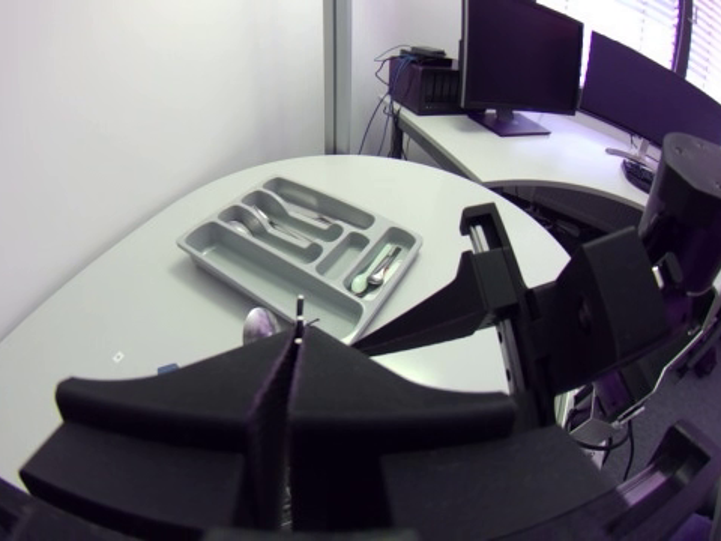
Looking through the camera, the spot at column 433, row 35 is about 155.1cm away.
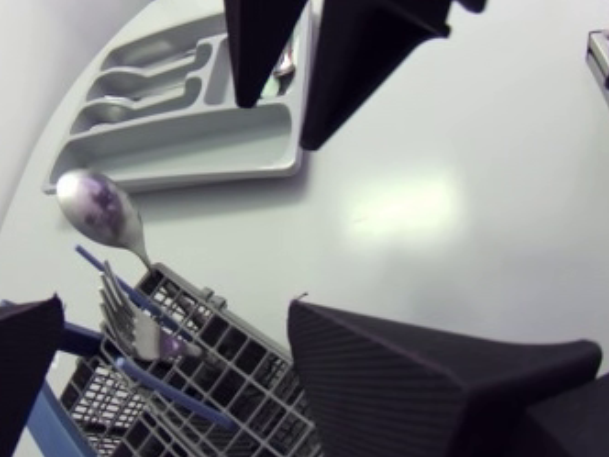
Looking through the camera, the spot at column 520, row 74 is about 36.5cm away.
